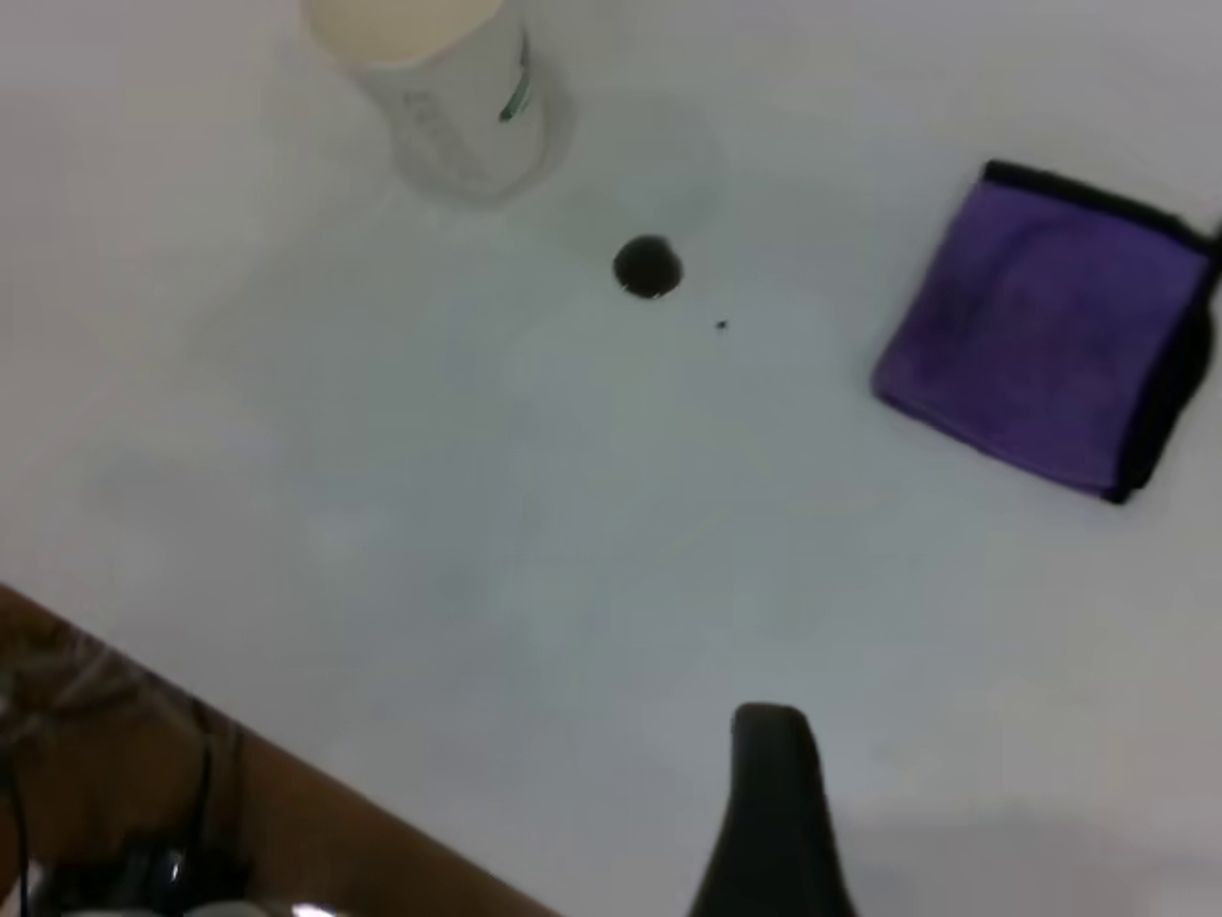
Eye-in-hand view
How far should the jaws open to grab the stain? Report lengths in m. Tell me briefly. Edge to edge, the stain spans 0.030 m.
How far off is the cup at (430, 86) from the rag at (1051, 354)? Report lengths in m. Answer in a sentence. The direct distance between the rag and the cup works out to 0.266 m.
